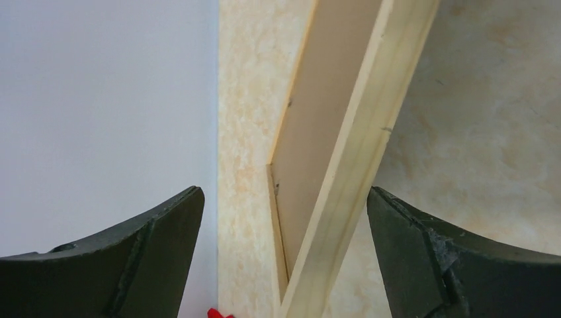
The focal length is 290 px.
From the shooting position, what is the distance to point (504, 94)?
254 mm

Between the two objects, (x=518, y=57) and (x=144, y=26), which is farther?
(x=144, y=26)

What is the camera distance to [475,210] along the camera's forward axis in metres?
0.266

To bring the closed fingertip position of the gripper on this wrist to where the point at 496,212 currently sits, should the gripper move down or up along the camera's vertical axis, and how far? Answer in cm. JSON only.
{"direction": "down", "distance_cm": 2.9}

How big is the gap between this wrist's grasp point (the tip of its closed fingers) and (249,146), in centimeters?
41.0

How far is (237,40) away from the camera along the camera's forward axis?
0.605 meters

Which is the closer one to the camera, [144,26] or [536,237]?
[536,237]

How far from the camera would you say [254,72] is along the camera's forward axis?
21.76 inches

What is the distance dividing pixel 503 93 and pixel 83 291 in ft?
1.052

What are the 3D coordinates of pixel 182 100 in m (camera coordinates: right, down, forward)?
(-0.226, -0.130, 0.631)

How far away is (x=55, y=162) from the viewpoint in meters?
0.474

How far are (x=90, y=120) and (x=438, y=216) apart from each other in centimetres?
56.9

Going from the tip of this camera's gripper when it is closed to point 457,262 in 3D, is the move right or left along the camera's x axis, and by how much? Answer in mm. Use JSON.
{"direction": "right", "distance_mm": 44}

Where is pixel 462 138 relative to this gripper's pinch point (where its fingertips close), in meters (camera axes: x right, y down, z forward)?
(0.173, -0.040, 0.129)

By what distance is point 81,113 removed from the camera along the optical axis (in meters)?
0.503

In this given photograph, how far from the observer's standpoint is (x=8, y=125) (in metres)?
0.440

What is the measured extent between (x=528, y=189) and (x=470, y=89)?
0.335ft

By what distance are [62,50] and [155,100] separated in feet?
0.551

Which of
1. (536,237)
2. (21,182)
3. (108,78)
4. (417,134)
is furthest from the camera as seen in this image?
(108,78)

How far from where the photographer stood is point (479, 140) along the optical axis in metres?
0.266

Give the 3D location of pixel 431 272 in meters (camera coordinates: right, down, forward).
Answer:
(0.043, 0.034, 0.085)

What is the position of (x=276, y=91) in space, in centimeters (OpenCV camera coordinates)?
(-1.6, -11.7, 49.8)

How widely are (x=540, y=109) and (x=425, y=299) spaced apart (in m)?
0.239

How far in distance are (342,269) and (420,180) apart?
158 mm

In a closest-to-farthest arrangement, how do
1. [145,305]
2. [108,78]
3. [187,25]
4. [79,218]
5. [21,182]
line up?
[145,305] < [21,182] < [79,218] < [108,78] < [187,25]

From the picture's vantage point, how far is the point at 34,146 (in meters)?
0.457

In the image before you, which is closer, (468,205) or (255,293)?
(468,205)
